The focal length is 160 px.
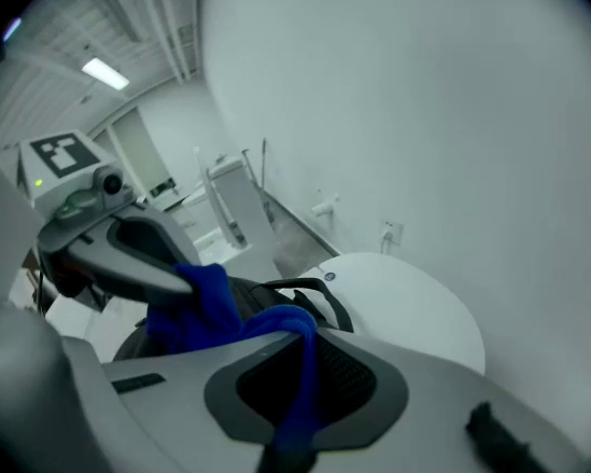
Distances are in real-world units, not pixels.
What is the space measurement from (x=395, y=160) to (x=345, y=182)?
0.249 meters

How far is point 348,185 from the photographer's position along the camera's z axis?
0.587 m

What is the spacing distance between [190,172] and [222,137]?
3.779 feet

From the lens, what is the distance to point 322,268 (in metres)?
0.325

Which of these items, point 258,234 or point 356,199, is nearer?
point 356,199

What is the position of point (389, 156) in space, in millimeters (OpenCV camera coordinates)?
(240, -214, 368)

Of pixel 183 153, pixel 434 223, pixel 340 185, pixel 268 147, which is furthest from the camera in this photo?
pixel 183 153

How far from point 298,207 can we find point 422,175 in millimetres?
970

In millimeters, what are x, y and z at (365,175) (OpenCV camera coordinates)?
(220, -200, 479)

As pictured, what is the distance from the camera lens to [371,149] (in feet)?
1.341

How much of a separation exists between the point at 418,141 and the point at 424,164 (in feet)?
0.172

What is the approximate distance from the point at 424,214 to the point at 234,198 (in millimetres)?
615

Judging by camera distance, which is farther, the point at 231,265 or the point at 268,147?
the point at 268,147

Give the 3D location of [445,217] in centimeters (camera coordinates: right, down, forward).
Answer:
(33.7, -5.2, 28.4)

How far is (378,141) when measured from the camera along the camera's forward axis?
14.81 inches

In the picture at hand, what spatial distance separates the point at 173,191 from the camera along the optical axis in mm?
3691

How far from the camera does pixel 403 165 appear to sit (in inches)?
13.44

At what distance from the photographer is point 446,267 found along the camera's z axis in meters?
0.311

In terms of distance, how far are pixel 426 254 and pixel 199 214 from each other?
1.820m

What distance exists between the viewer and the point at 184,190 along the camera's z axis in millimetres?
3747

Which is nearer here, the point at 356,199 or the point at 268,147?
the point at 356,199

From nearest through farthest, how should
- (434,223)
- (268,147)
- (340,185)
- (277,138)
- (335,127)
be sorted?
(434,223) → (335,127) → (340,185) → (277,138) → (268,147)

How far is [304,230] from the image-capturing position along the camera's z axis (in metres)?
1.374
